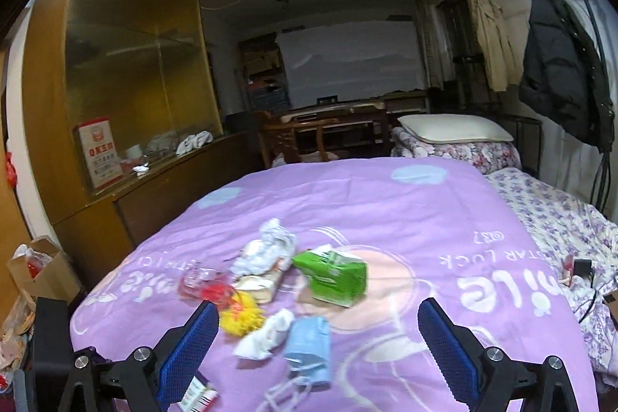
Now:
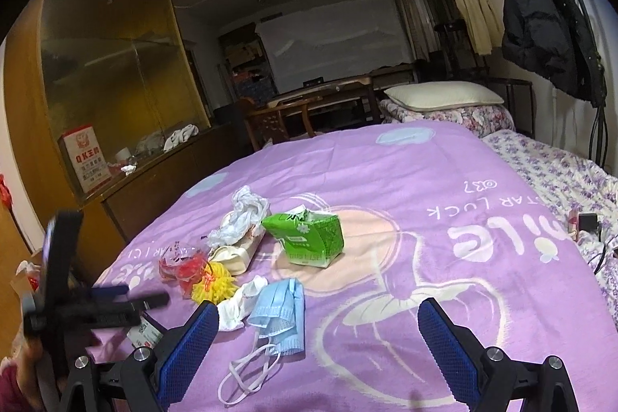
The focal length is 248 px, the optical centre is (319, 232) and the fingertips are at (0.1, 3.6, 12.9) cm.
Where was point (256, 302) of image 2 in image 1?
[289, 338]
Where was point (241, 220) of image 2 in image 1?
[269, 252]
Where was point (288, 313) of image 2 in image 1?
[318, 349]
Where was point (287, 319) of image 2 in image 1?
[318, 355]
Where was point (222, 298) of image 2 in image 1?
[251, 329]
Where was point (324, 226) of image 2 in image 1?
[353, 272]
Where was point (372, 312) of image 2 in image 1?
[391, 352]
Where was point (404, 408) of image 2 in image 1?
out of view
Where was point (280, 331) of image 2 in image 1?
[312, 365]
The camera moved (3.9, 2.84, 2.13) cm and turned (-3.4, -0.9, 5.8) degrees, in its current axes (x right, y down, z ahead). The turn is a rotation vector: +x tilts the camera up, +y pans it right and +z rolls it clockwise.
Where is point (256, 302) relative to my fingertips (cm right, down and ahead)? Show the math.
In image 1: (289, 338)
Lens distortion: small
Without the rotation = (289, 338) rotated by (3.4, 0.9, -5.8) degrees = (303, 323)
Parallax in x = 303 − 256 = 47 px
Pixels from centre = 303 − 319 = -16 px
Depth = (focal length × move right − pixels from centre × move ahead) / parallax = (248 × 3.9 − (-16) × 2.13) / 47 = (967.2 − (-34.08)) / 47 = 1001.28 / 47 = 21.3 cm
Right of the camera ≈ -5.7 cm
Down from the camera ≈ 6.4 cm
From the fingertips = (right, down, depth) − fingertips = (-5.7, 6.4, 21.3) − (0.1, 3.6, 12.9) = (-5.8, 2.8, 8.4) cm
Would closing now pinch that exact spot? no
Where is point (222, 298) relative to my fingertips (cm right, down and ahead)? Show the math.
In image 1: (251, 329)
Lens distortion: small
Without the rotation = (251, 329) rotated by (3.4, 0.9, -5.8) degrees = (266, 318)
Parallax in x = 266 − 222 = 44 px
Pixels from centre = 266 − 319 = -53 px
Depth = (focal length × move right − pixels from centre × move ahead) / parallax = (248 × 3.9 − (-53) × 2.13) / 44 = (967.2 − (-112.89)) / 44 = 1080.09 / 44 = 24.5 cm
Right of the camera ≈ -10.4 cm
Down from the camera ≈ 7.1 cm
From the fingertips = (right, down, depth) − fingertips = (-10.4, 7.1, 24.5) − (0.1, 3.6, 12.9) = (-10.5, 3.5, 11.6) cm
Would closing now pinch that exact spot? no
